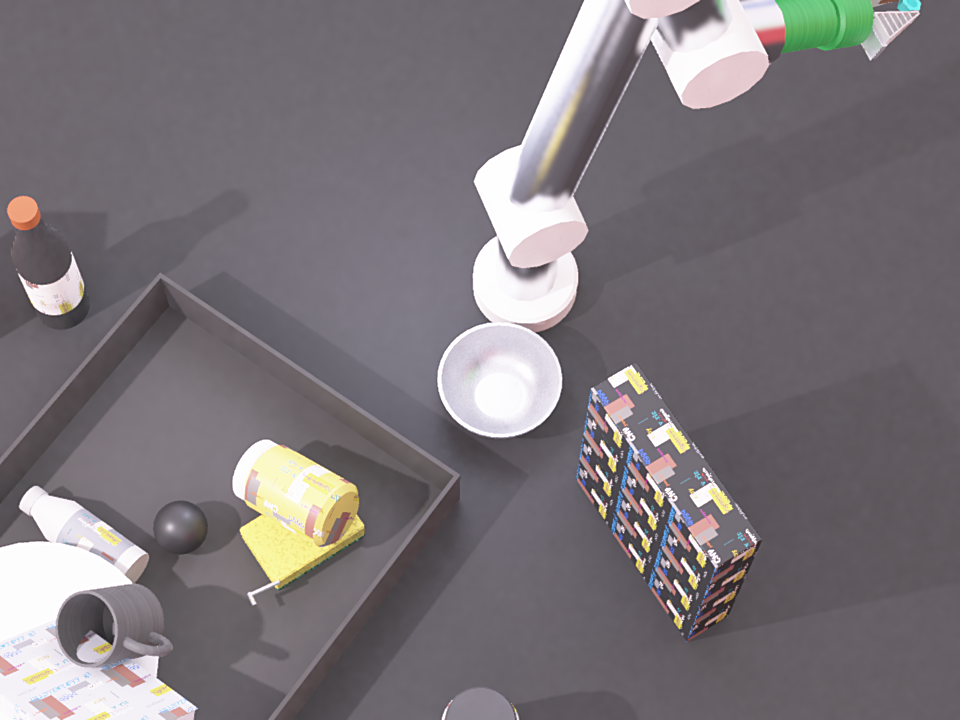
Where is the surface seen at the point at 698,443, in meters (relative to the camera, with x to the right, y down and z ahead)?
(0.238, 0.091, 2.201)

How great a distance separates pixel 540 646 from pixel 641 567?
0.441 ft

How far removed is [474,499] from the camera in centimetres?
217.3

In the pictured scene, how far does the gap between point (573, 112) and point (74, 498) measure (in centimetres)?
70.0

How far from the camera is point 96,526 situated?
6.909 feet

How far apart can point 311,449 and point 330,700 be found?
0.907 ft

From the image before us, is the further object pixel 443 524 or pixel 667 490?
pixel 443 524

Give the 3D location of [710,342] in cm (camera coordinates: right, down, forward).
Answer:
(25.6, -1.9, 224.9)

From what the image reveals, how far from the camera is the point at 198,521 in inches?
82.94

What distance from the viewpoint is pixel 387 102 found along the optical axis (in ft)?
7.760

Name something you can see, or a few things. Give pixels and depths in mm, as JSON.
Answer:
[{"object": "bottle", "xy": [83, 531], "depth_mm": 2099}]

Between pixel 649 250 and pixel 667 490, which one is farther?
pixel 649 250

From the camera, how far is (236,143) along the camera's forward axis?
2.341 m

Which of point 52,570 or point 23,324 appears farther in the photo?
point 23,324

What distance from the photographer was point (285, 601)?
2.122 metres

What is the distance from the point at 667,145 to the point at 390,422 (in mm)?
468

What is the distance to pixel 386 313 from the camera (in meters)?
2.258

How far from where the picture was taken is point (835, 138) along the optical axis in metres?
2.353
